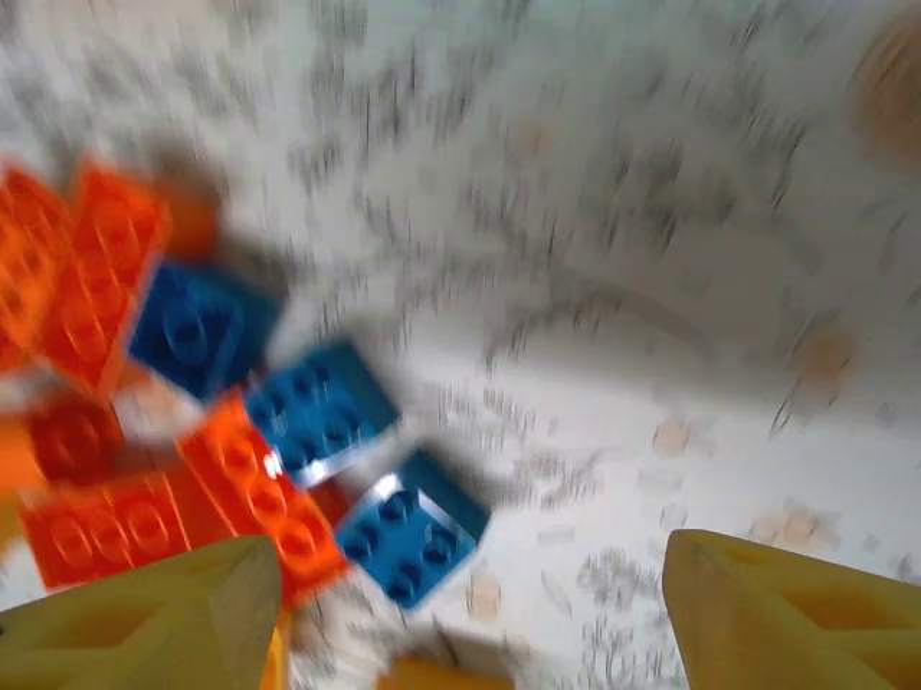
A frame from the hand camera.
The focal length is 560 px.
[request] Considering only the image's vertical axis, to reach the blue lego located at column 413, row 525, which way does the blue brick located at column 321, row 406 need to move?
[reply] down
[request] Are my jaws positioned on the right of the blue brick located at column 321, row 406? Write 1 for yes and 0 for no.
[reply] 1
[request] As pictured, are the gripper fingers to the right or the left of the blue lego located at column 413, row 525?
[reply] right
